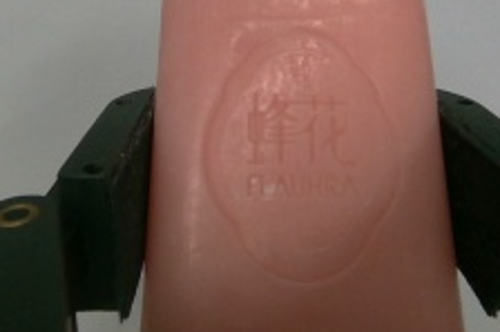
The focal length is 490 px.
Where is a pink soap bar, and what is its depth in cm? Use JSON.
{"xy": [300, 268], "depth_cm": 7.1}
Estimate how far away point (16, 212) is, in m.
0.067
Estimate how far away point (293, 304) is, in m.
0.071
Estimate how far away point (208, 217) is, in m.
0.073
